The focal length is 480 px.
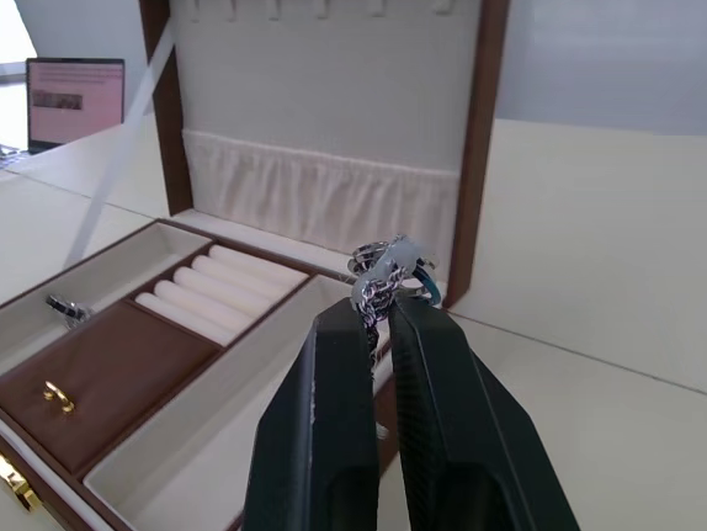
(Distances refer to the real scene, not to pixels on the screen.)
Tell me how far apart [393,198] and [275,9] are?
0.125 metres

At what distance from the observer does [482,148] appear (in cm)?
22.6

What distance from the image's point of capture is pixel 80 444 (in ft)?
0.598

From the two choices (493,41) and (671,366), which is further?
(671,366)

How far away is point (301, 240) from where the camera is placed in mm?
317

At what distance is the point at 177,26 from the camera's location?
313mm

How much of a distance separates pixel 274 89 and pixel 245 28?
3.8cm

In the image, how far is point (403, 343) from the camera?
0.272 feet

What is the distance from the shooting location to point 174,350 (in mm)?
222

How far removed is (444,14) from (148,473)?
9.35 inches

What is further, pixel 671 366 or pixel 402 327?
pixel 671 366

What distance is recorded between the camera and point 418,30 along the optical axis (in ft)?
0.756

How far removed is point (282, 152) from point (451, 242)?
121 mm

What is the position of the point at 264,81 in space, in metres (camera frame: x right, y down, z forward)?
(-0.055, -0.112, 0.293)

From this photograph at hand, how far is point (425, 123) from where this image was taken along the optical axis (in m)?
0.246

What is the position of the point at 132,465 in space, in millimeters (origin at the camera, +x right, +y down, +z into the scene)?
(-87, 79, 184)

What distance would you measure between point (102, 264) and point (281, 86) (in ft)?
0.538

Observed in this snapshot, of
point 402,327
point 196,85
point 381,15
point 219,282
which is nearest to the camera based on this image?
point 402,327

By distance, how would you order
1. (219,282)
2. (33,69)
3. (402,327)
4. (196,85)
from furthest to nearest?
(33,69)
(196,85)
(219,282)
(402,327)

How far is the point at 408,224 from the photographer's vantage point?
270mm

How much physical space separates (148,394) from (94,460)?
32mm

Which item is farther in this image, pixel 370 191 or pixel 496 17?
pixel 370 191

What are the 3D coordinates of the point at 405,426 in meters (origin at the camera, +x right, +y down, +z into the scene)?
(0.008, 0.026, 0.077)
